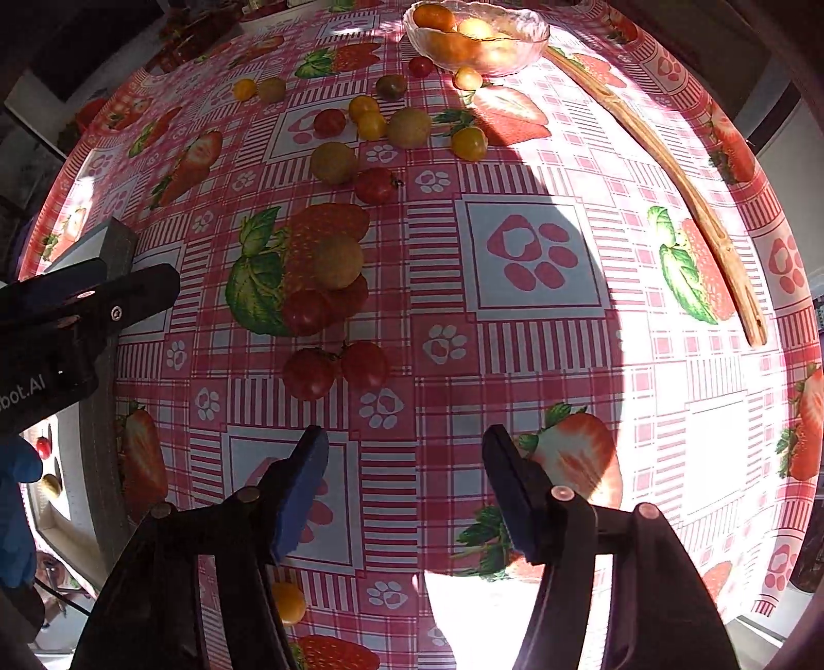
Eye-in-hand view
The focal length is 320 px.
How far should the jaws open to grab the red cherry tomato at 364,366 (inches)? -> ~0.8 inches
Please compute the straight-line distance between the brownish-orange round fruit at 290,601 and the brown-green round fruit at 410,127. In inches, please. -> ~10.1 inches
